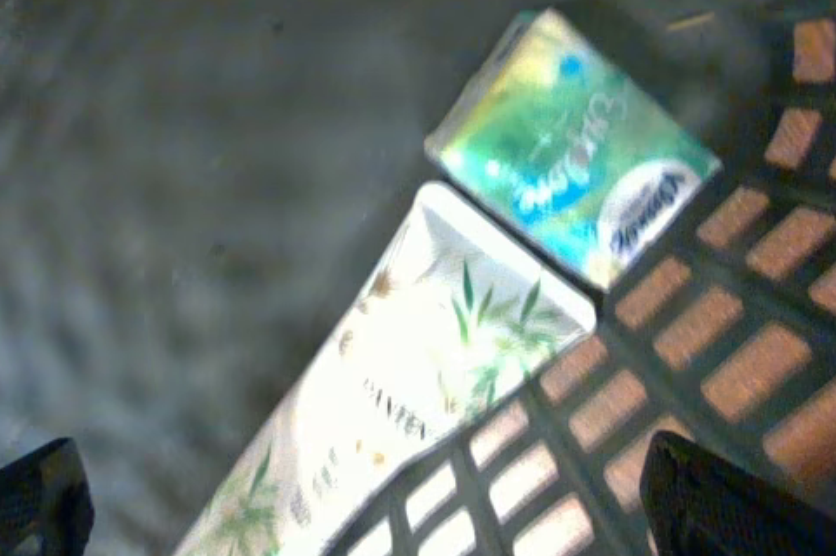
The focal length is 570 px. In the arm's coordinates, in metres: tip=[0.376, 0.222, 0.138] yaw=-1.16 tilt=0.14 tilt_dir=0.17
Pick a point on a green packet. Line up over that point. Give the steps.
Green packet: at (558, 143)
Spot straight below the gripper: (357, 263)
Gap right in the picture ~ 0.058 m
Gap up in the picture ~ 0.046 m
Picture right, in the arm's axes = (cos(yaw), sin(yaw)) = (cos(-1.16), sin(-1.16)) = (0.399, -0.917)
Picture up, in the arm's axes = (-sin(yaw), cos(yaw)) = (0.917, 0.399)
Move = gap right * picture right + gap up * picture up = 0.058 * (0.399, -0.917) + 0.046 * (0.917, 0.399) = (0.065, -0.035) m
New position = tip + move = (0.376, 0.222) + (0.065, -0.035) = (0.441, 0.187) m
Distance to move = sqrt(0.065**2 + (-0.035)**2) = 0.074 m
Lined up before moving (within 0.02 m)? 0.074 >= 0.02, so no
